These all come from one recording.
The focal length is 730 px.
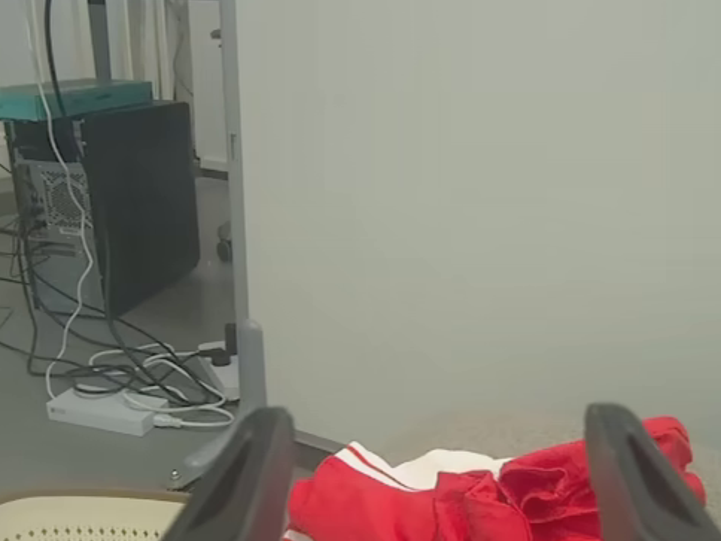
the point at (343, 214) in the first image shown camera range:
0.99 m
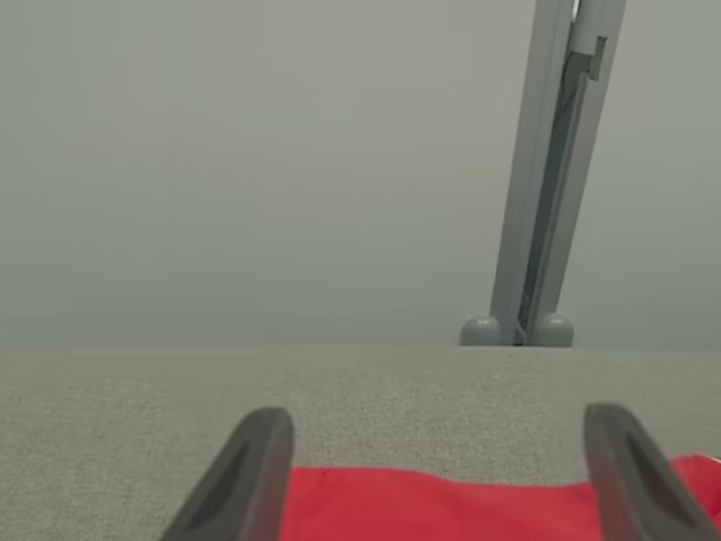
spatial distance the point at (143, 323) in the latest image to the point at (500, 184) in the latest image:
0.36 m
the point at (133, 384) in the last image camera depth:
0.38 m
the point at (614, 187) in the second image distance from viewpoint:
0.68 m
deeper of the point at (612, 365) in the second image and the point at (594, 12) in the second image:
the point at (594, 12) in the second image
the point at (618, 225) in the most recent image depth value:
0.70 m
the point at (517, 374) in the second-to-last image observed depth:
0.91 m
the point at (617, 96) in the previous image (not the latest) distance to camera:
0.77 m
